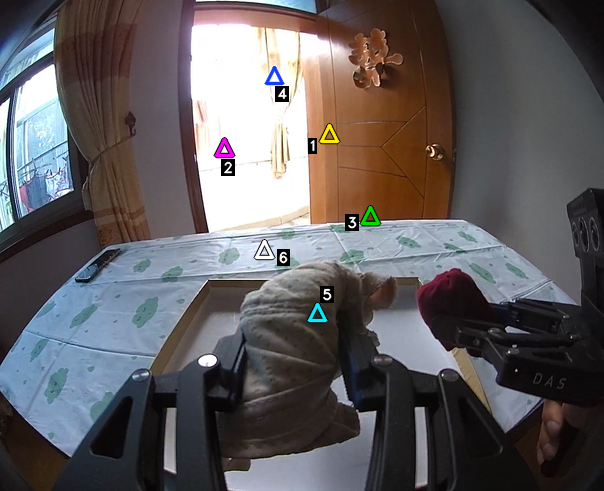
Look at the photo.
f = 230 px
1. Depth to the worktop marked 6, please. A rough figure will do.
0.47 m
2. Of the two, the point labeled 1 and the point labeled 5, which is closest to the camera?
The point labeled 5
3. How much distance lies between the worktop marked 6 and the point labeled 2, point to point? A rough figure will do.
2.35 m
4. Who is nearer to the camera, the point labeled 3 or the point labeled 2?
The point labeled 3
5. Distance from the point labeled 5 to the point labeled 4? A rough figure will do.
3.07 m
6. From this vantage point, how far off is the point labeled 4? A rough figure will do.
2.16 m
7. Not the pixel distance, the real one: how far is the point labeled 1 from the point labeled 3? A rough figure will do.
0.52 m
